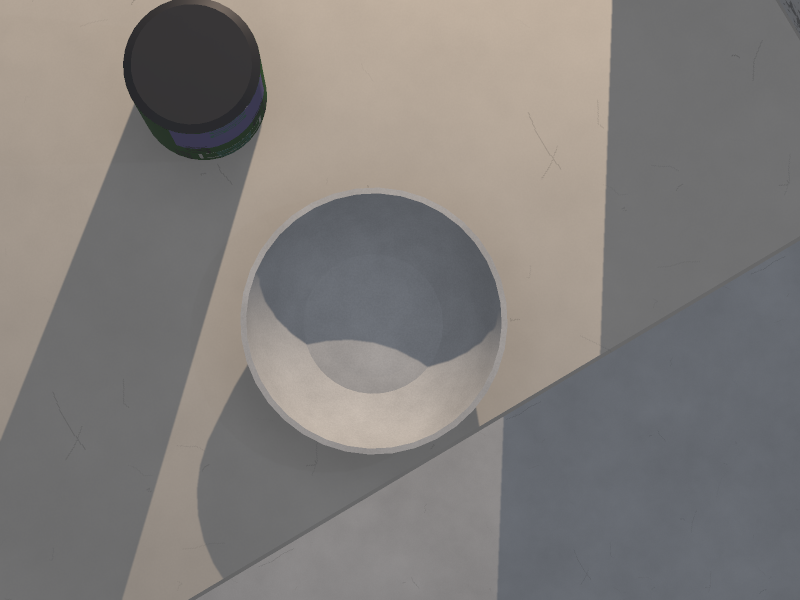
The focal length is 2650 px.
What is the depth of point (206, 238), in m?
1.385
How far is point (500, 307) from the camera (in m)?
1.349
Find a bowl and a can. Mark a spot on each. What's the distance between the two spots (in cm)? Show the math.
Bowl: at (373, 321), depth ≈ 138.0 cm
Can: at (196, 78), depth ≈ 126.7 cm
Gap in the image plane ≈ 14.4 cm
Depth gap = 138.0 − 126.7 = 11.3 cm
Total distance = √(gap in the image plane² + depth gap²) = √(14.4² + 11.3²) = 18.3 cm
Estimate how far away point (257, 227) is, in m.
1.386
